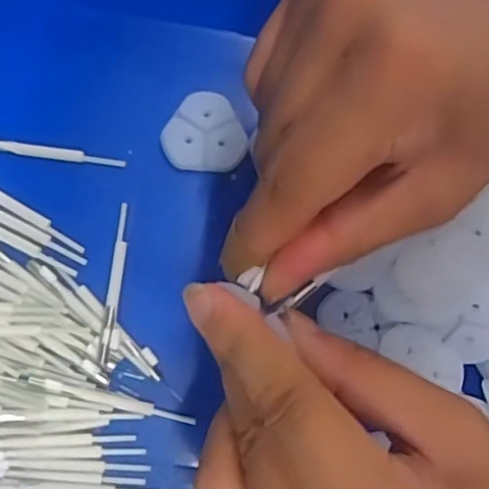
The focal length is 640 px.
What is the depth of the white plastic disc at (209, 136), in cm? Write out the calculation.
Endpoints: (159, 138), (248, 138)
Actual span ≈ 4.0 cm
Apparent span = 248 - 159 = 89 px
Depth = focal length × actual span / apparent span = 640 × 4.0 / 89 = 28.8 cm
